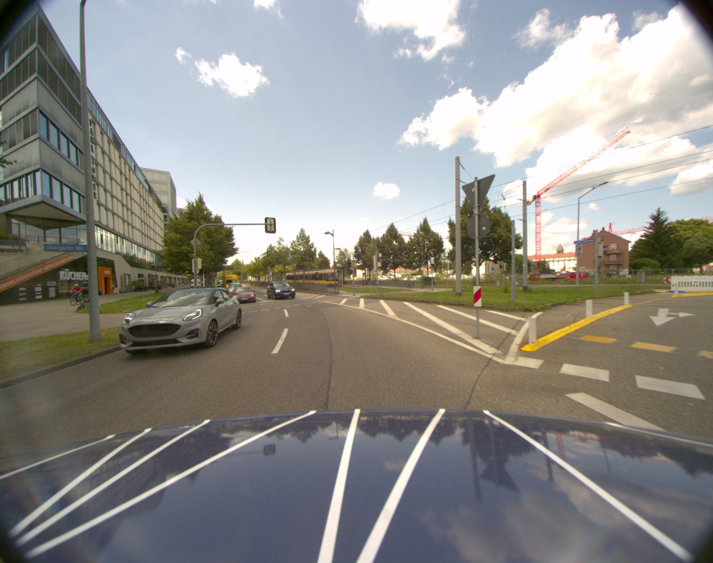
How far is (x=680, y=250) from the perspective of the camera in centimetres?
6480

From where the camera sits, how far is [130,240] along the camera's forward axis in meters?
49.5

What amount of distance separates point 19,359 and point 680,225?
135 meters

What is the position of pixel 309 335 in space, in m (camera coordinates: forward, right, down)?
(7.67, -1.47, 1.57)

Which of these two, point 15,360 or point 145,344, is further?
point 15,360

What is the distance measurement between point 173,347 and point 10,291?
95.0 feet

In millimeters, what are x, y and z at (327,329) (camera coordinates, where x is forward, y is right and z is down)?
(8568, -1055, 1554)

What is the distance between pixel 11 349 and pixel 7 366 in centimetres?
270

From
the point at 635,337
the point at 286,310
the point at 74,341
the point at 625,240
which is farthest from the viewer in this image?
the point at 625,240

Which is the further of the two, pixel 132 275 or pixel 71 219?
pixel 132 275

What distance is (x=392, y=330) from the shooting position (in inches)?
305

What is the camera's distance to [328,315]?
39.3 feet

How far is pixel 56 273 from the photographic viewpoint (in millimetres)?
26057

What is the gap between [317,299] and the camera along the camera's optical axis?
21139 millimetres

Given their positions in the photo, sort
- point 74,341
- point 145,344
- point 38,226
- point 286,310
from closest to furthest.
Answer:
1. point 145,344
2. point 74,341
3. point 286,310
4. point 38,226

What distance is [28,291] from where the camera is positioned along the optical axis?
73.6ft

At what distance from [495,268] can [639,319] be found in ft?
135

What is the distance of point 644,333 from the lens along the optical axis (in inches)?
238

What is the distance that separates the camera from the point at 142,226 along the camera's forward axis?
58590 mm

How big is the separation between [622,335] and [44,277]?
135ft

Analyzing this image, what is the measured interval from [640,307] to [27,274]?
142 feet

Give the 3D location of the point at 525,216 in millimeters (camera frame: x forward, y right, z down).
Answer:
(19476, 13023, -5252)
